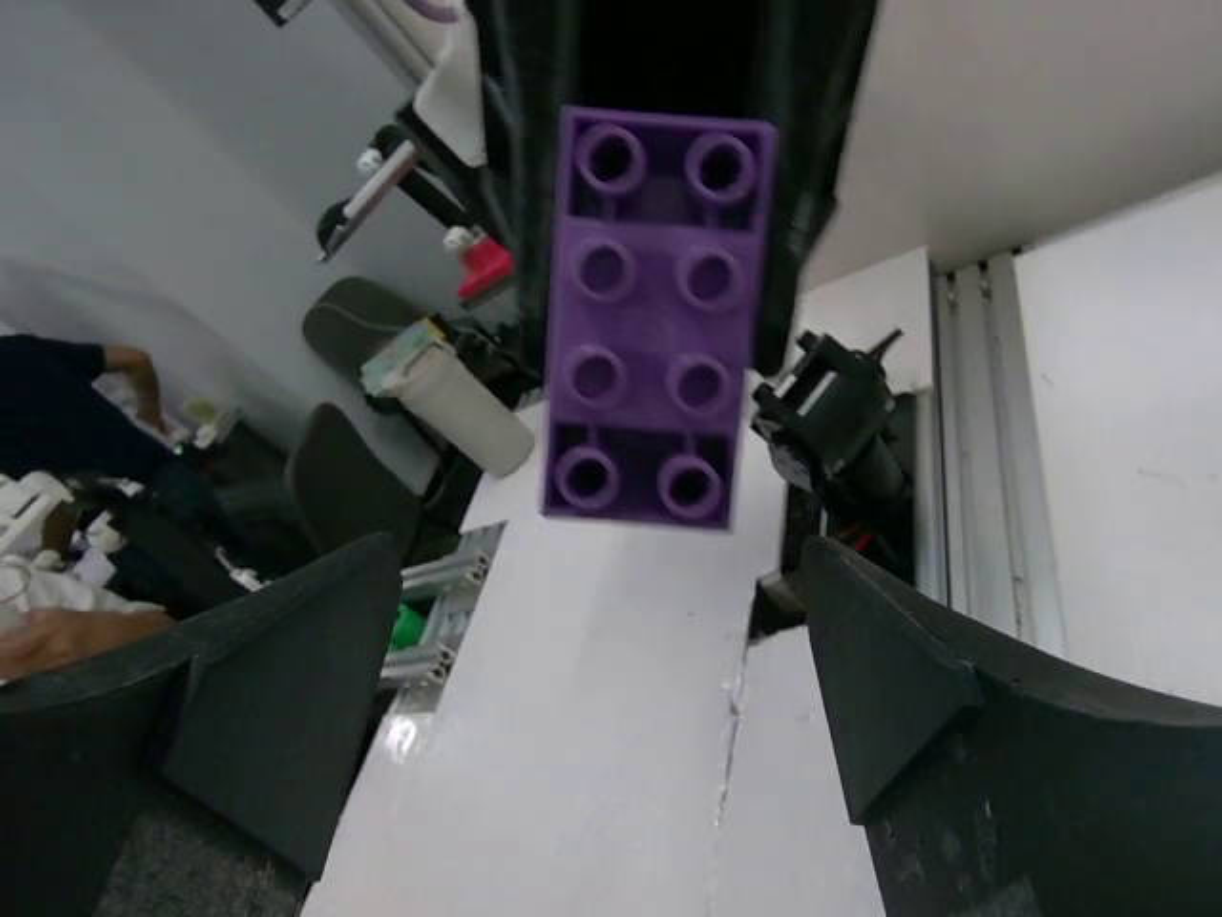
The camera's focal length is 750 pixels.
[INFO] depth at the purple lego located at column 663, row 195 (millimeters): 114
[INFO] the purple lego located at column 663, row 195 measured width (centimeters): 3.0
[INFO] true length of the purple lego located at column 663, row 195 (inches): 2.4
